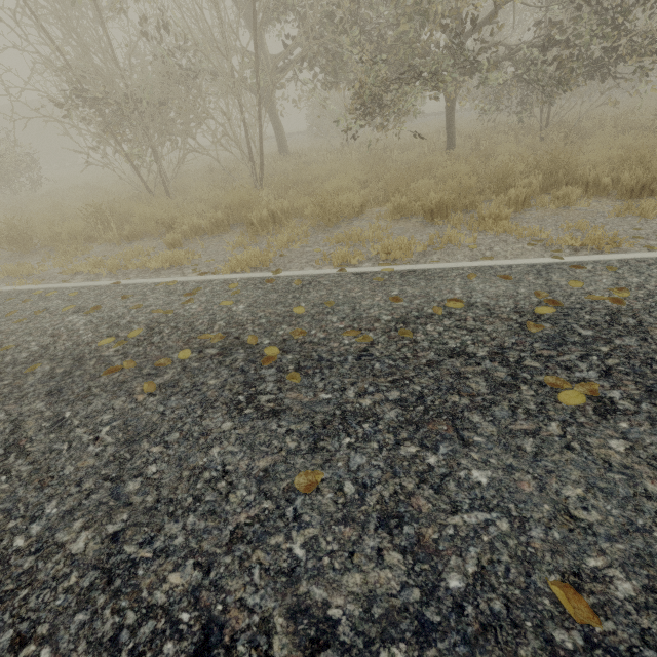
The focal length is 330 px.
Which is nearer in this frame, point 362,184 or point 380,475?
point 380,475

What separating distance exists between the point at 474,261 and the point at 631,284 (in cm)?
136

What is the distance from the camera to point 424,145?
35.0 ft

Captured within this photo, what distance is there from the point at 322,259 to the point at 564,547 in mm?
4045

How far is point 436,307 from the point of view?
2.80 meters

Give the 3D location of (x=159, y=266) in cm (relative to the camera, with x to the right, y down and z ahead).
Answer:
(-267, -98, 520)

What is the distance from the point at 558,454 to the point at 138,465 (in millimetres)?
2126

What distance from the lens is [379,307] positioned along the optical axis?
2.96 m

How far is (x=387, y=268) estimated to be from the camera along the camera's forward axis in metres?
3.73

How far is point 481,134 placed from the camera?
11.0m

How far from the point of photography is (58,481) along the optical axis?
1.75 m

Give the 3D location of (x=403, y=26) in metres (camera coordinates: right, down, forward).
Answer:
(1.67, -6.69, 7.27)

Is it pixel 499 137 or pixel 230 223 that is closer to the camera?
pixel 230 223

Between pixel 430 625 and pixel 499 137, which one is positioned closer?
pixel 430 625

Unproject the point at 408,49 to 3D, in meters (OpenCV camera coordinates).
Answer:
(1.88, -6.57, 7.75)

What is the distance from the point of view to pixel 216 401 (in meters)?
2.12

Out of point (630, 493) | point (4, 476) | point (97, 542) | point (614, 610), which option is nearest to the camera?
point (614, 610)

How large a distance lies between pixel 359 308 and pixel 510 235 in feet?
9.72

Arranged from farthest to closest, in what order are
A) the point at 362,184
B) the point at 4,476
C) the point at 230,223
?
the point at 362,184 > the point at 230,223 > the point at 4,476

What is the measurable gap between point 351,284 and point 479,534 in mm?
2554

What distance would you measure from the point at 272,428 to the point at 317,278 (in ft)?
7.23

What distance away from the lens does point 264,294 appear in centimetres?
354

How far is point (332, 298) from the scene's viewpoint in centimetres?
324
